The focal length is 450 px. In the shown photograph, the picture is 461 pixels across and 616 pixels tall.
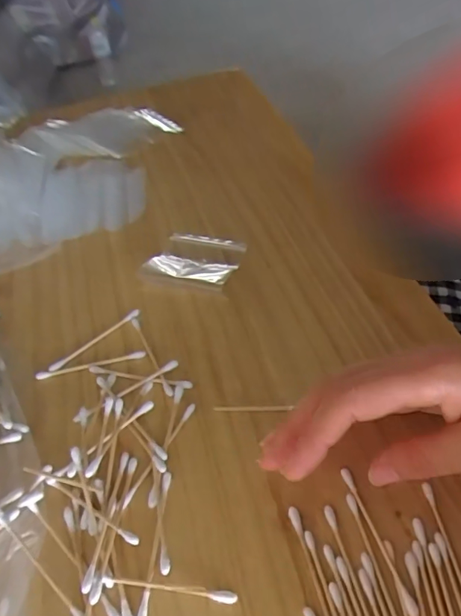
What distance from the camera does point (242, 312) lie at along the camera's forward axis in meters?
0.322

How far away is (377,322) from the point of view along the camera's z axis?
0.309 m

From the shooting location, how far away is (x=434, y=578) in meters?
0.214

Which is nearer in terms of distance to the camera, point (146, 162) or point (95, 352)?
point (95, 352)

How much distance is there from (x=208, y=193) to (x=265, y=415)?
8.78 inches

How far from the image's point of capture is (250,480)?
250 mm

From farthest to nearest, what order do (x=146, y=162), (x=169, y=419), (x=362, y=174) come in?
(x=362, y=174) > (x=146, y=162) > (x=169, y=419)

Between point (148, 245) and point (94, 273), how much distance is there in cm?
4.9

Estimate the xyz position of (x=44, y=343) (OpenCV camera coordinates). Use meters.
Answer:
(-0.133, 0.025, 0.322)

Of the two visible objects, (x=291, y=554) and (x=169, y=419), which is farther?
(x=169, y=419)

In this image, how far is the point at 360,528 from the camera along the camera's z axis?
0.230 metres

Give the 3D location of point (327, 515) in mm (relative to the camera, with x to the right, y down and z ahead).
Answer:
(50, 107, 233)

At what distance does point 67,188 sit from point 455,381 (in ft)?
1.181

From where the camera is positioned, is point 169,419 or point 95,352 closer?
point 169,419

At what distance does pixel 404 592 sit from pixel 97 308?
0.258m

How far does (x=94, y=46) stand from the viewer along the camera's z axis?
5.981 ft

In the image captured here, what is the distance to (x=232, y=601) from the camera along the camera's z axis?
0.702ft

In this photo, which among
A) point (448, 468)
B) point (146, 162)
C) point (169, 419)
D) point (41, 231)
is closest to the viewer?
point (448, 468)

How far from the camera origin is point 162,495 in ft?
0.802

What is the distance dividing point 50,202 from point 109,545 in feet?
0.964

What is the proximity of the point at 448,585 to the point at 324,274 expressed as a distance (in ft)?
0.670

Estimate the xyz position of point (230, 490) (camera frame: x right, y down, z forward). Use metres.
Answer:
(0.000, 0.100, 0.247)

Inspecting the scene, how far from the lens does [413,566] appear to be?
0.217 meters
